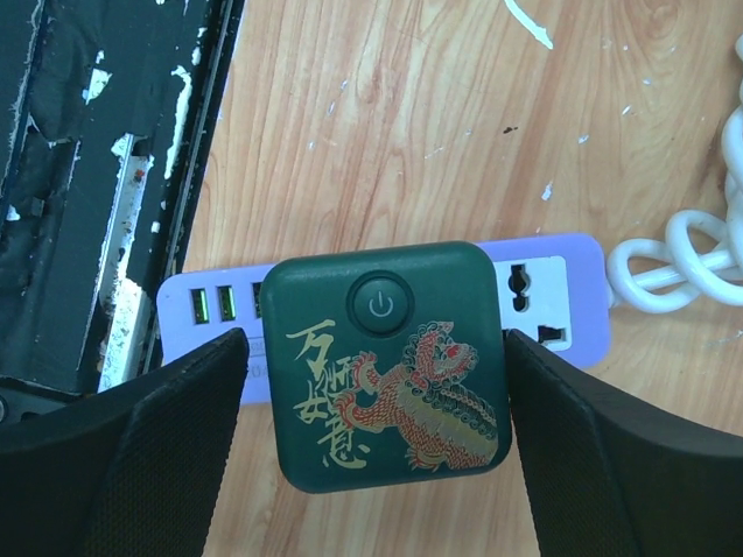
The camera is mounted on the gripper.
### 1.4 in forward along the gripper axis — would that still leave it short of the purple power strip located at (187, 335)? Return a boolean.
False

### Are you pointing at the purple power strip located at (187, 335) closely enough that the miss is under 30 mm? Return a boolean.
False

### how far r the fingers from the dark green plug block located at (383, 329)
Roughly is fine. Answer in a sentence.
Distance from the claw tips to the dark green plug block located at (383, 329) is estimated at 4 cm.

